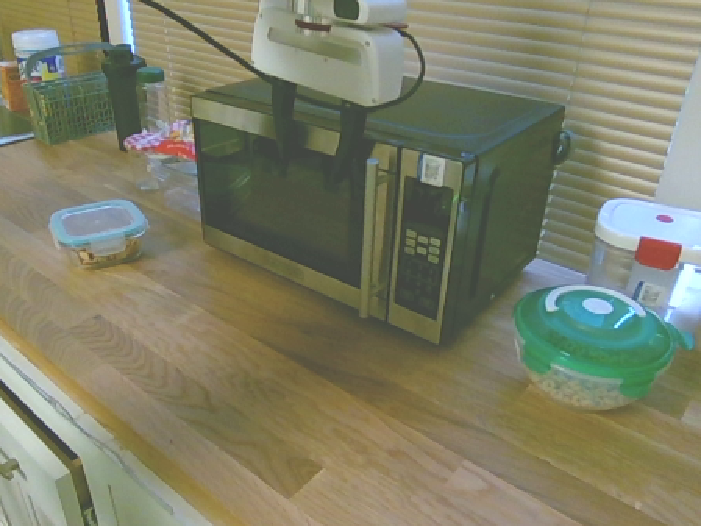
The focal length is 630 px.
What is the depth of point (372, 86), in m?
0.615
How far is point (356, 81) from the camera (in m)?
0.628
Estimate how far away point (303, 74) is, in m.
0.679
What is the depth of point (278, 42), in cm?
69.2
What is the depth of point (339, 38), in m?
0.627
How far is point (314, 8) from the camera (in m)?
0.610
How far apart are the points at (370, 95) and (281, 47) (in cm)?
13.6
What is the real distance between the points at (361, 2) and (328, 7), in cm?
3.9
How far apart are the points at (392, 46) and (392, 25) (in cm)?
2.4
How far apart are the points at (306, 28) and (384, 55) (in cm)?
9.5
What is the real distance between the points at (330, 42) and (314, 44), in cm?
2.3
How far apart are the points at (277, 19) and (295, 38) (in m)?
0.032
